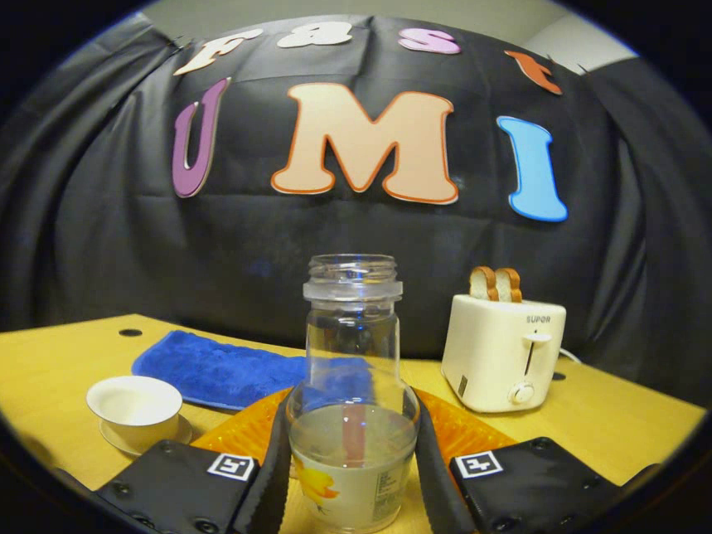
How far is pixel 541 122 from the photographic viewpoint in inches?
18.01

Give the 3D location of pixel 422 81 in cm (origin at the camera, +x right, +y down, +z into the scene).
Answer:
(15.9, -51.1, 47.3)

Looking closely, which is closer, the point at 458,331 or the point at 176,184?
the point at 458,331

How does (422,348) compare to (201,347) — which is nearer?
(201,347)

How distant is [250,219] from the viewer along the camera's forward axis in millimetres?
501

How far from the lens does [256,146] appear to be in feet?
1.589

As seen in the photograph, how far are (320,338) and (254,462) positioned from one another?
58 millimetres

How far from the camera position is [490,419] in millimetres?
258

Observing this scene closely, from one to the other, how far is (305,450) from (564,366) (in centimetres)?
62.2

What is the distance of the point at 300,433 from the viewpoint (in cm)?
8.6

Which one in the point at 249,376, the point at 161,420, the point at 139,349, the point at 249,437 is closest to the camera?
the point at 249,437

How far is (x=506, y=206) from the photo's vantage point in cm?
46.6

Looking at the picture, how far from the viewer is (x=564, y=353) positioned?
1.549 feet

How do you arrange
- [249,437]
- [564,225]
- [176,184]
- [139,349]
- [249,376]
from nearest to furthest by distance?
[249,437] < [249,376] < [139,349] < [564,225] < [176,184]

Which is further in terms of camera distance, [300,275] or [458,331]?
[300,275]

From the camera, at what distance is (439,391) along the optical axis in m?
0.362

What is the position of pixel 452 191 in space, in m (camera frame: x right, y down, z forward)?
(0.189, -0.168, 0.472)

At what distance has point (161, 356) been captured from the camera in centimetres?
28.8

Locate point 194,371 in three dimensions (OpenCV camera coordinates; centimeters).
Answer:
(-22.0, 15.8, 28.3)

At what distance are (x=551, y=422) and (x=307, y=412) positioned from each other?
1.141 feet

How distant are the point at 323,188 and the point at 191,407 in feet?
1.505

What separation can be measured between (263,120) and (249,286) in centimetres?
42.1

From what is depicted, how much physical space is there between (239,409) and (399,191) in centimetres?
47.0
